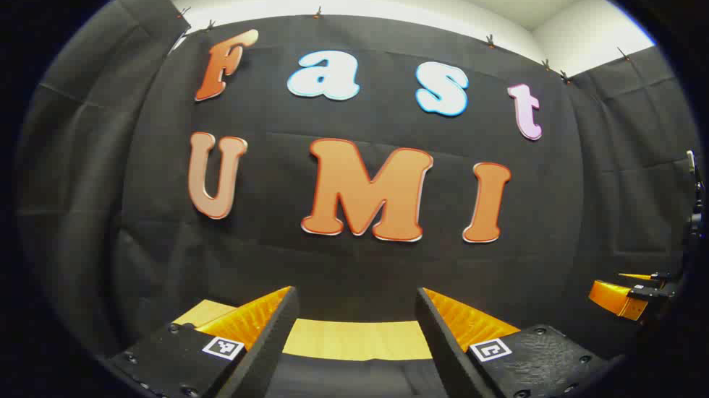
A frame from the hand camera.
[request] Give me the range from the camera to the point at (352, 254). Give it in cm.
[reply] 77.2 centimeters or so.
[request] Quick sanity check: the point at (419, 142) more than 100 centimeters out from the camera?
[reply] No.
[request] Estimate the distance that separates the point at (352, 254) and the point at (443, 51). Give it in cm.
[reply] Estimated: 99.9 centimeters.
